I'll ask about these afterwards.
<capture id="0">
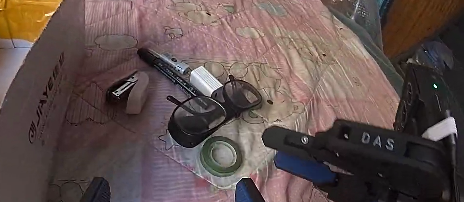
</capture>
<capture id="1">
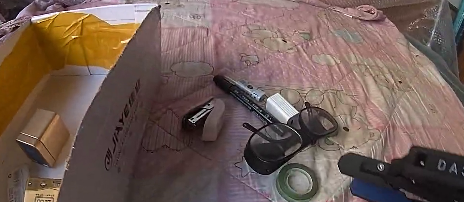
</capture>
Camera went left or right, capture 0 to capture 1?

Left

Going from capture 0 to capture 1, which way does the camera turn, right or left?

Left

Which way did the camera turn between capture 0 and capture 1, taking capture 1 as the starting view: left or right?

Right

